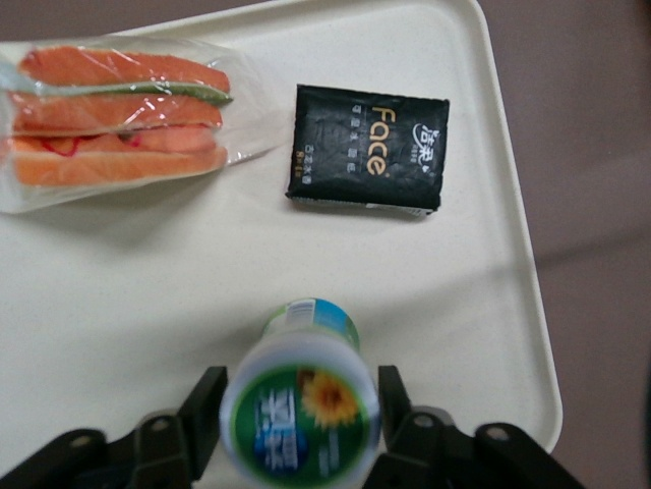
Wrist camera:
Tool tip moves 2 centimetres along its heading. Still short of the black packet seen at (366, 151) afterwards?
Yes.
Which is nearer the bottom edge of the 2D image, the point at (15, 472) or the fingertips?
The point at (15, 472).
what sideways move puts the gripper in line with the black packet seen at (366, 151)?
Right: 0.026 metres.
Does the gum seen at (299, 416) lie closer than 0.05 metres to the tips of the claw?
Yes.
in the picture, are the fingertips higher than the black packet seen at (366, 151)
No.
